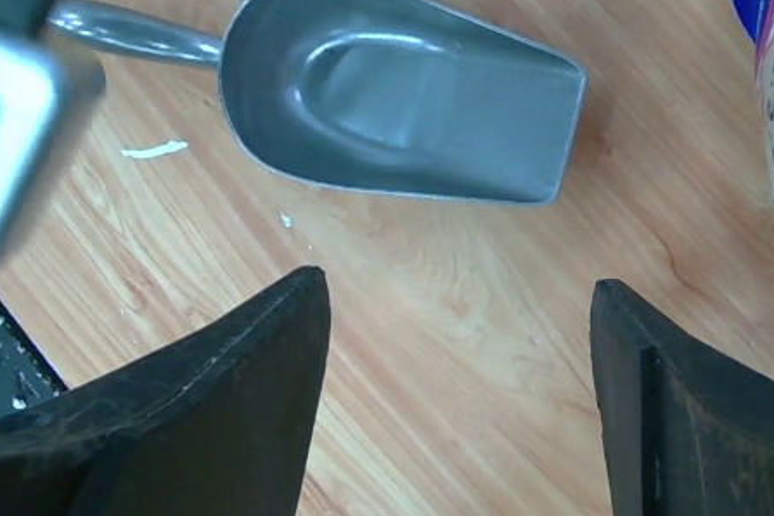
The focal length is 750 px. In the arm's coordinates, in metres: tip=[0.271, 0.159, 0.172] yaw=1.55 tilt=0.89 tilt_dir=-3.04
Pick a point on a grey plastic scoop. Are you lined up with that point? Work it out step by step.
Grey plastic scoop: pixel (388, 99)
Spot straight below the gripper: (534, 243)
Gap right in the image ≈ -0.060 m
Gap up in the image ≈ 0.060 m
Image right, in the arm's axes = (cos(yaw), sin(yaw)) = (cos(1.55), sin(1.55)) = (0.021, 1.000)
Image up, in the arm's axes = (-sin(yaw), cos(yaw)) = (-1.000, 0.021)
Move = gap right * image right + gap up * image up = -0.060 * (0.021, 1.000) + 0.060 * (-1.000, 0.021) = (-0.061, -0.059) m
Goal = tip + move = (0.271, 0.159) + (-0.061, -0.059) = (0.210, 0.100) m
Length of the move = sqrt((-0.061)^2 + (-0.059)^2) = 0.085 m
Lined up (within 0.02 m)? 0.085 >= 0.02, so no
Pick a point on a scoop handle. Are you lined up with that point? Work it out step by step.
Scoop handle: pixel (123, 32)
Spot straight below the gripper: (534, 243)
Gap right in the image ≈ -0.179 m
Gap up in the image ≈ 0.093 m
Image right, in the arm's axes = (cos(yaw), sin(yaw)) = (cos(1.55), sin(1.55)) = (0.021, 1.000)
Image up, in the arm's axes = (-sin(yaw), cos(yaw)) = (-1.000, 0.021)
Move = gap right * image right + gap up * image up = -0.179 * (0.021, 1.000) + 0.093 * (-1.000, 0.021) = (-0.097, -0.177) m
Goal = tip + move = (0.271, 0.159) + (-0.097, -0.177) = (0.174, -0.018) m
Length of the move = sqrt((-0.097)^2 + (-0.177)^2) = 0.202 m
Lined up (within 0.02 m)? 0.202 >= 0.02, so no
